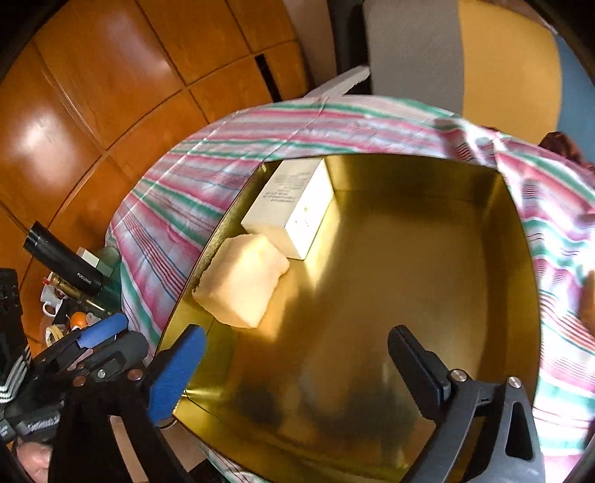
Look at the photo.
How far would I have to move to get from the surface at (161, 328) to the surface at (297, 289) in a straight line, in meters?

0.170 m

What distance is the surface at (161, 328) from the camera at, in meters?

0.228 m

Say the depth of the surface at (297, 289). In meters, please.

0.205 m

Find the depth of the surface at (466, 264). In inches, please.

6.4 in

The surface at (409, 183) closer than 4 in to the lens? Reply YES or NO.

NO

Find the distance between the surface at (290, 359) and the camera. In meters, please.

0.172 m

